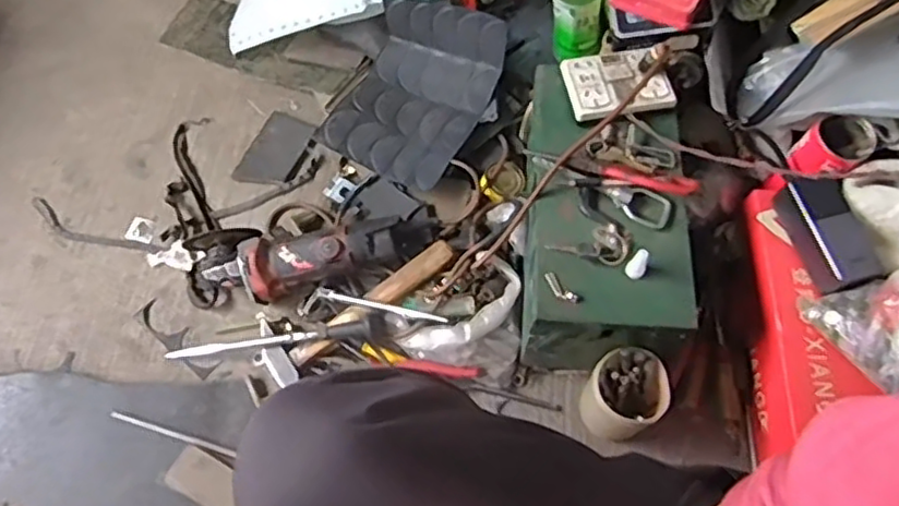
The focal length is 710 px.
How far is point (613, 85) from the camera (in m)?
0.814
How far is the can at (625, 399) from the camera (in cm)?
78.2
